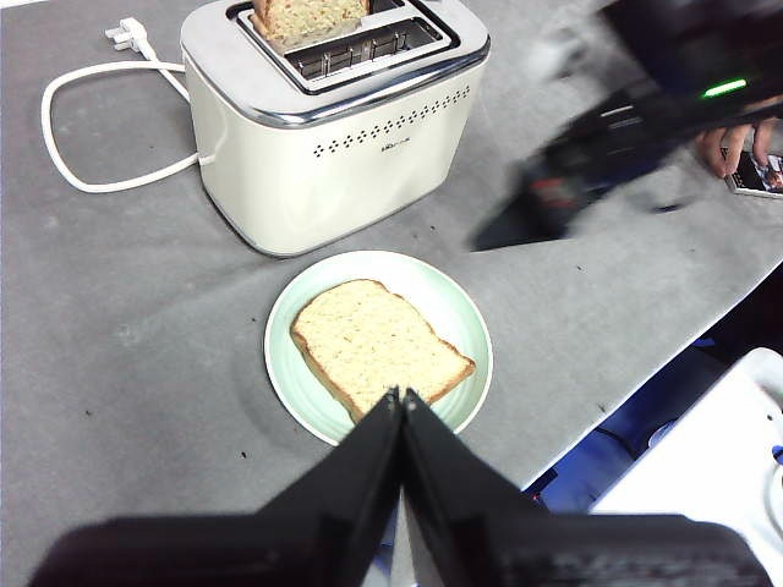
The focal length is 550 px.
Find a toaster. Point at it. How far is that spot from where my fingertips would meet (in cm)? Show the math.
Where the fingertips would meet: pixel (399, 406), depth: about 13.3 cm
Toaster: pixel (312, 184), depth: about 45.3 cm
Forward = object depth - fingertip depth = 45.3 - 13.3 = 32.0 cm
Right of the fingertips: about -7.1 cm
Down from the fingertips: about -11.7 cm
Straight-line distance = sqrt(forward^2 + right^2 + down^2) = sqrt(32.0^2 + (-7.1)^2 + (-11.7)^2) = 34.8 cm
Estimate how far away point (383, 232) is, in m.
0.58
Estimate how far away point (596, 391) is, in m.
0.52
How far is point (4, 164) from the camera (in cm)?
54.2
